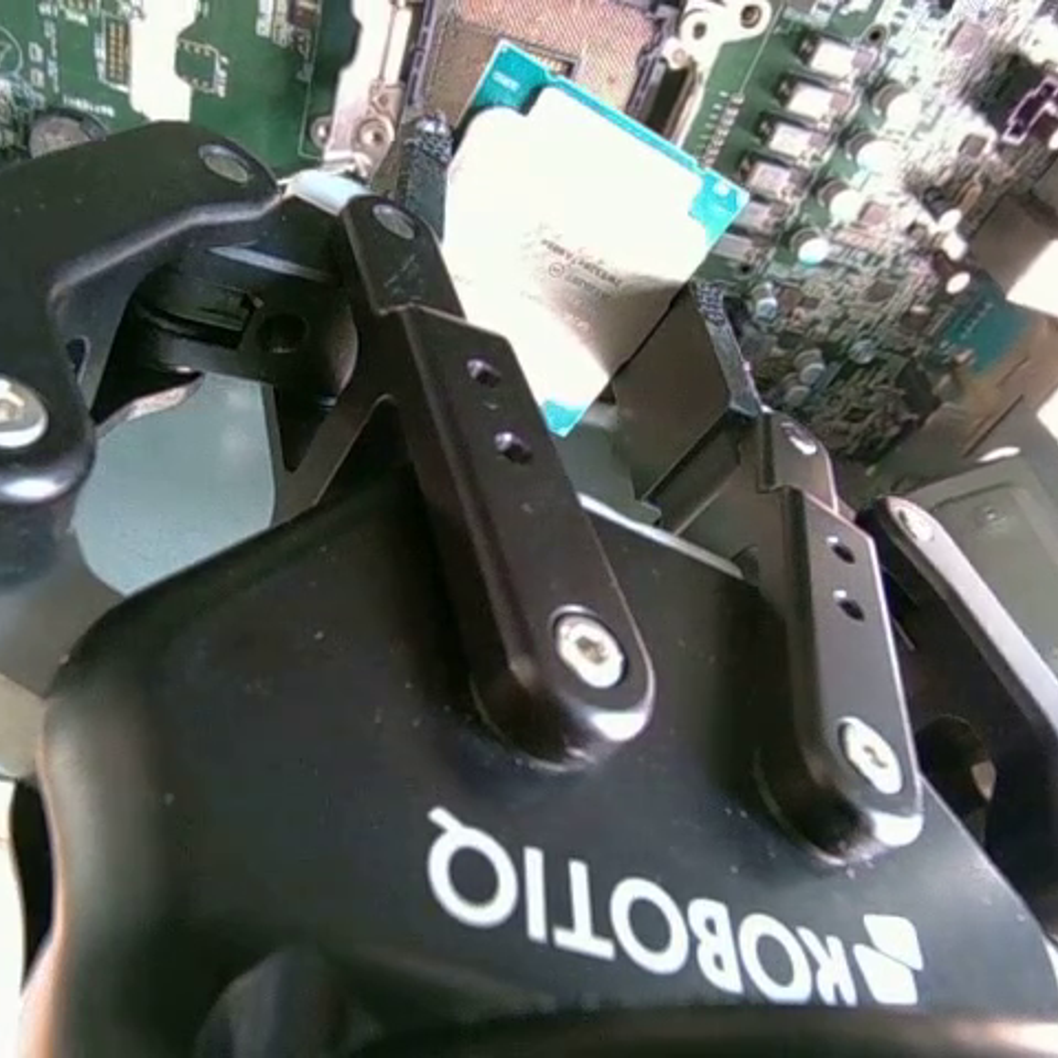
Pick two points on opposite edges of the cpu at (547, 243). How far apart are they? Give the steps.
Real size ≈ 4.0 cm
Edge pixels: (446, 176), (657, 316)
Apparent size = √((657 − 446)² + (316 − 176)²) = 253 px
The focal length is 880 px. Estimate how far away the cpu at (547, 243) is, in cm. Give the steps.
Distance from the camera = focal length × real size ÷ apparent size = 880 × 4.0 ÷ 253 = 13.9 cm
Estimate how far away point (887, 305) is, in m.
0.266
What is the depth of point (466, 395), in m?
0.077
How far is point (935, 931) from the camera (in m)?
0.066
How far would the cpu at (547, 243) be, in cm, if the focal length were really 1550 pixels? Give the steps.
Distance from the camera = focal length × real size ÷ apparent size = 1550 × 4.0 ÷ 253 = 24.5 cm
